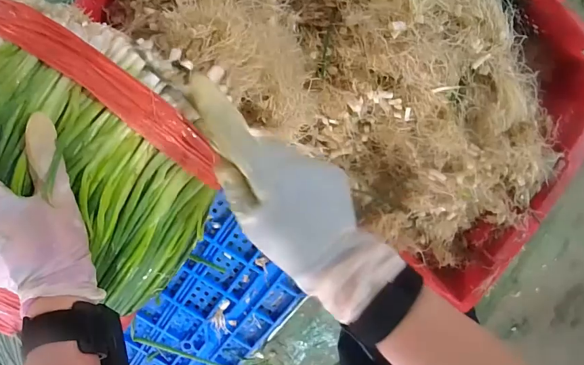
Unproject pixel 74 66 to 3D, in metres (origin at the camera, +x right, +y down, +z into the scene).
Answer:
(-0.149, -0.088, 0.259)

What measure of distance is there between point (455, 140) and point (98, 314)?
394 millimetres

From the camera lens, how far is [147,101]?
28.7 cm

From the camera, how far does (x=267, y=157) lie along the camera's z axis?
288 mm

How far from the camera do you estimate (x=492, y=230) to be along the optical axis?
1.648 feet

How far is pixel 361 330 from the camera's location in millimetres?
280

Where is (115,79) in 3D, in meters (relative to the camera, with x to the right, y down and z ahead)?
(-0.123, -0.078, 0.274)

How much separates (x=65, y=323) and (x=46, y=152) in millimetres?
112

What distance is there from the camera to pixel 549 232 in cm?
83.6

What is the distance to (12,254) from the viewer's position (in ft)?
0.750

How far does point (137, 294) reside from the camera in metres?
0.349

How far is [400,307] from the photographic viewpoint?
26.1cm

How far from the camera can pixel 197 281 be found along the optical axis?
1.707 feet

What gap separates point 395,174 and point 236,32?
273 millimetres

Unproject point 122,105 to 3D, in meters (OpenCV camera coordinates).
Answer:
(-0.118, -0.058, 0.278)

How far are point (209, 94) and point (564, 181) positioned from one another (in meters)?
0.457

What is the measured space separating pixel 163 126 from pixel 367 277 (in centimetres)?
18.0
